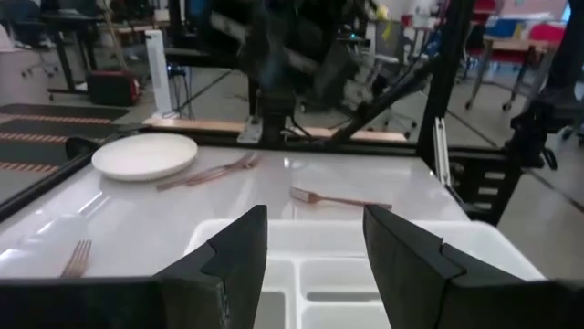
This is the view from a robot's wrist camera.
Prompt: Can you see whether pixel x=505, y=99 or pixel x=155, y=157 is farther from the camera?
Response: Pixel x=505, y=99, I'd say.

Prompt: Pixel x=406, y=217 from pixel x=105, y=50, distance?
Response: approx 469.3 cm

Prompt: What distance separates pixel x=498, y=307 from the camera?
Response: About 4.9 cm from the camera.

